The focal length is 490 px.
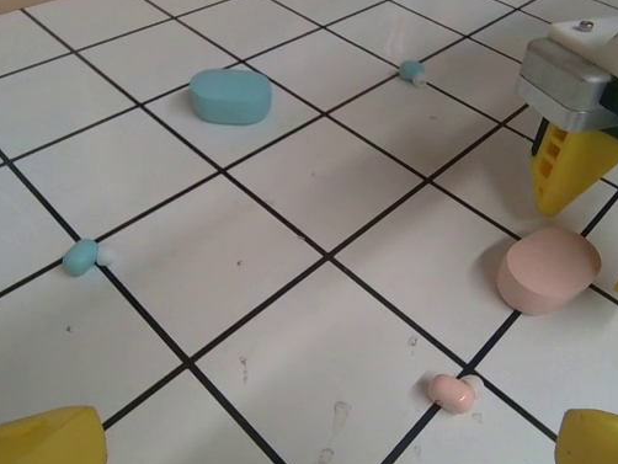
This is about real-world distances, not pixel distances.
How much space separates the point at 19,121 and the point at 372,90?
26.9 centimetres

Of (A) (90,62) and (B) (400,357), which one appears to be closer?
(B) (400,357)

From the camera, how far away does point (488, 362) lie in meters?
0.25

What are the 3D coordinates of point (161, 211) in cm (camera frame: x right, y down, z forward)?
(-9.1, -1.3, 30.6)

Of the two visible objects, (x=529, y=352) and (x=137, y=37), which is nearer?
(x=529, y=352)

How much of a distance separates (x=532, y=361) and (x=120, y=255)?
0.23 metres

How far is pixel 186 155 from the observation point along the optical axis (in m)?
0.34

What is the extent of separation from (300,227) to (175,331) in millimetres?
99

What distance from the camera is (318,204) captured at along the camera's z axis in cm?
31.7

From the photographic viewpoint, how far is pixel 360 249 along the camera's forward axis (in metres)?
0.29

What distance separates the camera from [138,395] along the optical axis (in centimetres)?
22.7

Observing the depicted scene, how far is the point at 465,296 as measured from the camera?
27.3 cm

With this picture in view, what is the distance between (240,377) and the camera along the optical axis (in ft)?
0.77

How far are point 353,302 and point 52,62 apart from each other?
0.33 meters

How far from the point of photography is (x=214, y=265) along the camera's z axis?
11.02 inches

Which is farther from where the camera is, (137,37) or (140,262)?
(137,37)

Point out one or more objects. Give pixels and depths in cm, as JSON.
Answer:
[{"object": "pink bud", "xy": [451, 392], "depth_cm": 22.1}, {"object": "teal earbud", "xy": [83, 256], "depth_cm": 26.6}, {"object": "tiled table", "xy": [239, 240], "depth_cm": 29.3}, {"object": "blue case", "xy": [229, 95], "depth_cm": 35.3}]

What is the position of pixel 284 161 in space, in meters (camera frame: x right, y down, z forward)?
(-0.017, -0.048, 0.343)
